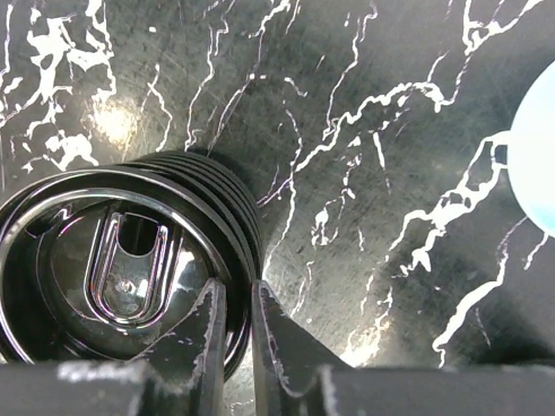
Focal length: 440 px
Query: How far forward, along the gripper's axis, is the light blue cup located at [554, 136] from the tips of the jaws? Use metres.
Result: 0.069 metres
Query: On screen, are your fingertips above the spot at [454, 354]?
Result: Yes
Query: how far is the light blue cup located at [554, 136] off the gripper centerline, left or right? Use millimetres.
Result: Right 134 millimetres
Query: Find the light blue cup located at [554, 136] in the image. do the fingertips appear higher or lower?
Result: Lower
